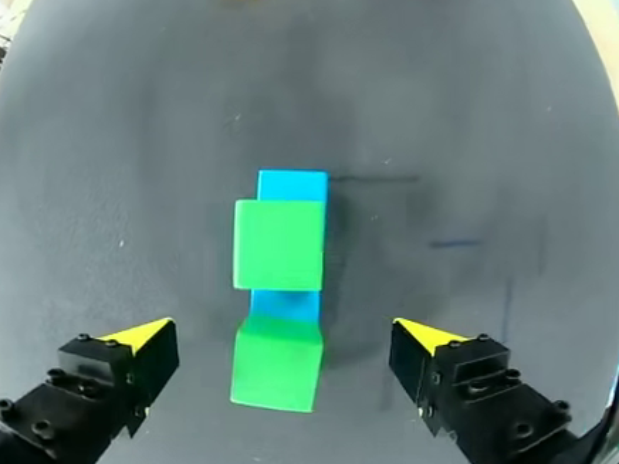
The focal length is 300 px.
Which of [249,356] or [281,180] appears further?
[281,180]

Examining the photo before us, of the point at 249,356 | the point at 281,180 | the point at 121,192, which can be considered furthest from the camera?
the point at 121,192

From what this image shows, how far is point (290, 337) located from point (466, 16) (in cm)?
24.8

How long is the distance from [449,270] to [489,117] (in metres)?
0.10

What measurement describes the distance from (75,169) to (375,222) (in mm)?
195

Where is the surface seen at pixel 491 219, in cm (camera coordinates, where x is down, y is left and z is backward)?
(-0.7, -11.2, -16.0)

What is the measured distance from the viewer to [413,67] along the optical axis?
16.1 centimetres

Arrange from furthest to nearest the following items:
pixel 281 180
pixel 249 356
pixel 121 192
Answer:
pixel 121 192 > pixel 281 180 > pixel 249 356

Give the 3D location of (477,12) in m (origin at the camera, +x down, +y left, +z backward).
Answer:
(-0.174, -0.139, -0.164)

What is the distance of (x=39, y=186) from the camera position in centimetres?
15.3

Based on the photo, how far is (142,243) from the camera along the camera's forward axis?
0.507 ft

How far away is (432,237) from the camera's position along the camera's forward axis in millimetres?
159

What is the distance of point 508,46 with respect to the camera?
0.16 metres

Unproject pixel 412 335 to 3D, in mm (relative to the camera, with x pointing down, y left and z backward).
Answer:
(35, -35, -92)

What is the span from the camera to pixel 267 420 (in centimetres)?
15.4

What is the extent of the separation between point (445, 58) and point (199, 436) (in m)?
0.30

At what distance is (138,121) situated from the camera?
156 millimetres

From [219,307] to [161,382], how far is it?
7.3cm

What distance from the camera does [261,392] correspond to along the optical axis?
9.8 cm

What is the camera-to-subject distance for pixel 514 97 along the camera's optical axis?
6.40 inches

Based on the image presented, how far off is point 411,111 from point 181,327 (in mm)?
183

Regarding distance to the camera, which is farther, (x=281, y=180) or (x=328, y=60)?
(x=328, y=60)

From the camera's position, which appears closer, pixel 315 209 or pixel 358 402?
pixel 315 209
